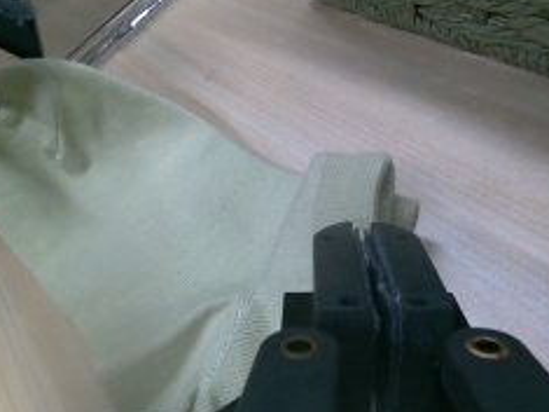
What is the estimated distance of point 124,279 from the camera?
0.551 ft

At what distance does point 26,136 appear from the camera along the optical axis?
0.195 metres

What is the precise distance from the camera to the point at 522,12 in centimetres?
13.3

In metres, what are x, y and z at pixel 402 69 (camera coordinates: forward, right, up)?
(0.169, 0.043, 0.046)

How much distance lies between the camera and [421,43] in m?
0.171

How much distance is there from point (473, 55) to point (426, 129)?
0.031 m

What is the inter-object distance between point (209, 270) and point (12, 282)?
9.5cm

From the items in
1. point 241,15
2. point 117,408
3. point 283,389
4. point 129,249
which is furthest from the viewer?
point 241,15

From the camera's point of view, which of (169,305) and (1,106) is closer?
(169,305)

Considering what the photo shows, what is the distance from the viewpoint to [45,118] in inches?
7.68

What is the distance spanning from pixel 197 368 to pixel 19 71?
0.428ft

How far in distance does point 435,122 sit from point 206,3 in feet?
0.482

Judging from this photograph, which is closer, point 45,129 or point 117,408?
point 117,408

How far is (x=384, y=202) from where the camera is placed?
118mm

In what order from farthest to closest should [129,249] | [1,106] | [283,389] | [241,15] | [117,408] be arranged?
[241,15] > [1,106] > [129,249] > [117,408] > [283,389]

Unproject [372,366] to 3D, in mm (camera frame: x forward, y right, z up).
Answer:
(73, 15, -24)

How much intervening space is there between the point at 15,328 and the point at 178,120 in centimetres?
9.4

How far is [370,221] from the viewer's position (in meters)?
0.110

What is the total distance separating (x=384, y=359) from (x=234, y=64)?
0.536 feet

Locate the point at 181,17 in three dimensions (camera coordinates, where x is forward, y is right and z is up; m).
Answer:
(0.254, -0.044, 0.090)

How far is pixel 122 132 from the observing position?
193 mm

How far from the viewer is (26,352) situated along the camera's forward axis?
0.176 metres
